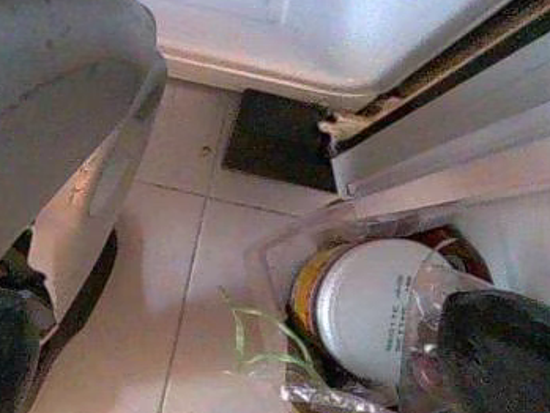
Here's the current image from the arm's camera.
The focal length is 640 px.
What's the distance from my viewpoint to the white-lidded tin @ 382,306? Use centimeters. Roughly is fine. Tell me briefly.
In camera coordinates, the white-lidded tin @ 382,306 has a depth of 35 cm.

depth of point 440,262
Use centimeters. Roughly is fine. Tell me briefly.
In camera coordinates, point 440,262 has a depth of 35 cm.

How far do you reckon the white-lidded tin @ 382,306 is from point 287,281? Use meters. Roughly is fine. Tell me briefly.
The white-lidded tin @ 382,306 and point 287,281 are 0.08 m apart.

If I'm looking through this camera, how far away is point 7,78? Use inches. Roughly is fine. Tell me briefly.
Point 7,78 sits 4 in from the camera.

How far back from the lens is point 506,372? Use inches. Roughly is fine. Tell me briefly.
Measured from the camera, point 506,372 is 3 in away.

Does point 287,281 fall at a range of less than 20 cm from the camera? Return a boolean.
False

